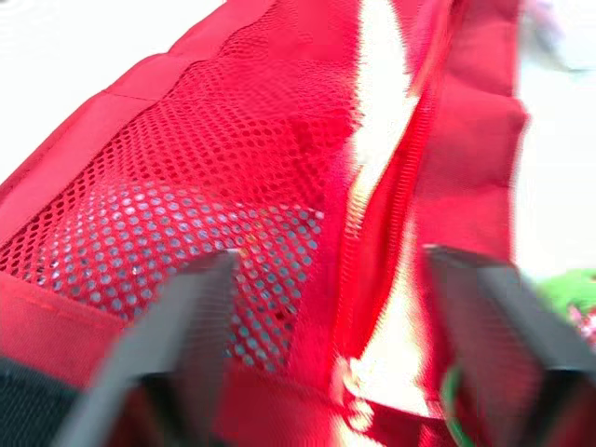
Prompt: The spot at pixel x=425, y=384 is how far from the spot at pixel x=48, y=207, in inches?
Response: 5.2in

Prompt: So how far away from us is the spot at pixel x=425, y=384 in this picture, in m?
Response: 0.092m

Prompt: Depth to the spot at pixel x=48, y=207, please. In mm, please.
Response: 124mm

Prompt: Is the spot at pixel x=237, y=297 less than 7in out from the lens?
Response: yes

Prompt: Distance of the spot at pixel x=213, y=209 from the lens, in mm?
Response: 119mm

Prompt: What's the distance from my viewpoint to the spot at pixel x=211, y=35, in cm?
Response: 20.1cm

